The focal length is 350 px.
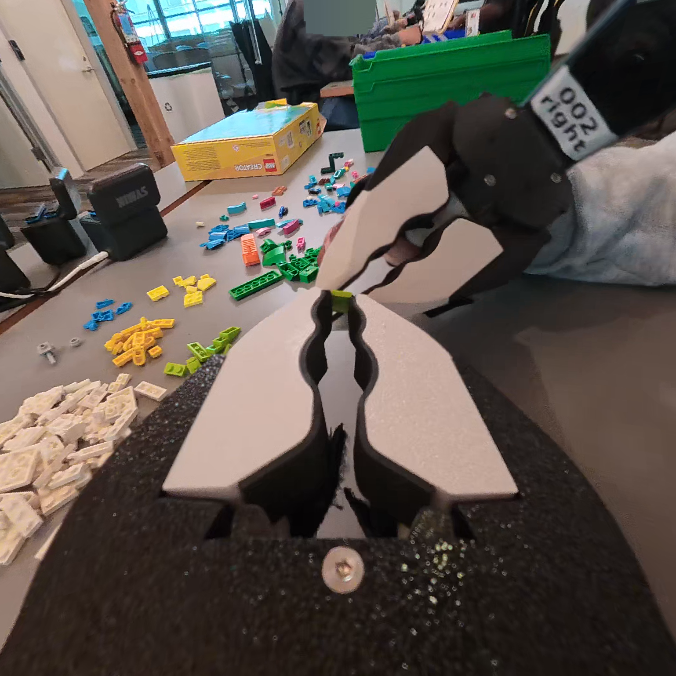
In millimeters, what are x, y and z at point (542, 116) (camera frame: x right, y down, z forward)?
(104, -113, 174)

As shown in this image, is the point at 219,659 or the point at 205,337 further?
the point at 205,337

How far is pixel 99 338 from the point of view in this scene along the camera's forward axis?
0.300m

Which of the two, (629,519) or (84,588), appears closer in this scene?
(84,588)

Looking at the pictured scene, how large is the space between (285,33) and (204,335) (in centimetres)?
221.4

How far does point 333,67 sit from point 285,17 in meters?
0.401

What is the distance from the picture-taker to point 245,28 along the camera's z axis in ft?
5.306

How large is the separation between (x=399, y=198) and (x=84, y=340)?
0.290 metres

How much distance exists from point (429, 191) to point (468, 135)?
37mm

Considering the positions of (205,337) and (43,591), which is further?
(205,337)

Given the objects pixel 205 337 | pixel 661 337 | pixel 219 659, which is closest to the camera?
pixel 219 659

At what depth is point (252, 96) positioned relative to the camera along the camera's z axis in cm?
464.8

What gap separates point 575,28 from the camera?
3.973m

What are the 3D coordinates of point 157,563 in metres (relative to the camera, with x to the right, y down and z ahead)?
(-0.027, 0.033, 0.054)

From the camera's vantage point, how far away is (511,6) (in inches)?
86.97

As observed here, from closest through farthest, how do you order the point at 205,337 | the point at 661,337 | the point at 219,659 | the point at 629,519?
the point at 219,659
the point at 629,519
the point at 661,337
the point at 205,337

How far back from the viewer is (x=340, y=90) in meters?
1.619

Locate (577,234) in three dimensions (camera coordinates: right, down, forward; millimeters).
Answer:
(164, -71, 238)

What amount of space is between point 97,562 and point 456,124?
200mm

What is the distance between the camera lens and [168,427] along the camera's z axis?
75 mm

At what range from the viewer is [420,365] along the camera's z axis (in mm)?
92

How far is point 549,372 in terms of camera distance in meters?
0.211

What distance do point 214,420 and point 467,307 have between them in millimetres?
228
